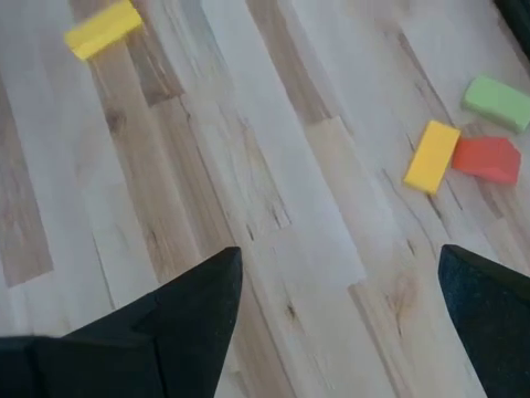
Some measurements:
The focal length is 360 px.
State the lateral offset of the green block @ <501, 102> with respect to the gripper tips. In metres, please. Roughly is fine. 0.16 metres to the right to line up with the green block @ <501, 102>.
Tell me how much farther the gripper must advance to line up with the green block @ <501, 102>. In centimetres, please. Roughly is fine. 24 centimetres from the fingertips.
